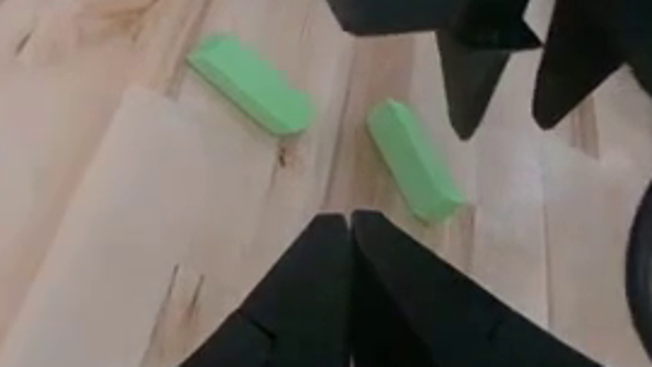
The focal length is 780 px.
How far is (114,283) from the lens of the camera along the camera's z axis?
0.275 metres

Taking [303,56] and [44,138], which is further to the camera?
[303,56]

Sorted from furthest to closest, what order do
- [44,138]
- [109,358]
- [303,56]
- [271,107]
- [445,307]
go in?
[303,56]
[271,107]
[44,138]
[109,358]
[445,307]

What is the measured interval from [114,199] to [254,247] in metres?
0.059

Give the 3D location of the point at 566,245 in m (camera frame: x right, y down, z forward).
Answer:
(0.123, 0.031, 0.415)

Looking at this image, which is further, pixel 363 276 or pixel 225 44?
pixel 225 44

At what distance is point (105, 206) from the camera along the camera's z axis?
28.8 centimetres

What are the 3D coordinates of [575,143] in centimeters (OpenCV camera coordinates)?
(14.6, -2.4, 46.7)

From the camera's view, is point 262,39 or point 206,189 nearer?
point 206,189

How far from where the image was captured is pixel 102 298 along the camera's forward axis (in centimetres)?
27.0

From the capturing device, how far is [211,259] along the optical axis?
11.84 inches

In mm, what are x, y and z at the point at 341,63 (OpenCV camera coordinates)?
(8, -61, 396)

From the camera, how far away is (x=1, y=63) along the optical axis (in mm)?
293

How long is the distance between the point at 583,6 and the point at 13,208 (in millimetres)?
219

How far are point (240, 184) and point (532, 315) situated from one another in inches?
6.03

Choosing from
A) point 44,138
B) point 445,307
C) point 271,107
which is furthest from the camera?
point 271,107

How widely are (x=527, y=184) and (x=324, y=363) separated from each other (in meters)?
0.373

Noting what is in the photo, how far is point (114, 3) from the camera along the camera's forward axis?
33.8 cm

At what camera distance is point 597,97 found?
1.660 feet

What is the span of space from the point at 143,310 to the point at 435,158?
16.3 cm

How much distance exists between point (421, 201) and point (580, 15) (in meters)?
0.112

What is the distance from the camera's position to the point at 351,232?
99mm

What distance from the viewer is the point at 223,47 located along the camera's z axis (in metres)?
0.347
